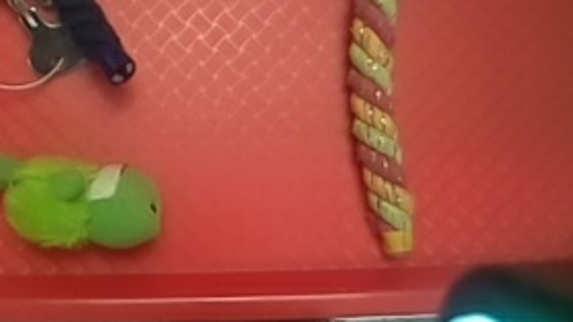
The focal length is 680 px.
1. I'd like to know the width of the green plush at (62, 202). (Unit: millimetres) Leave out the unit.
33
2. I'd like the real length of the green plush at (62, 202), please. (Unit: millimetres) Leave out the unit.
59
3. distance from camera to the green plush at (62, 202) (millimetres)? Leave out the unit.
248
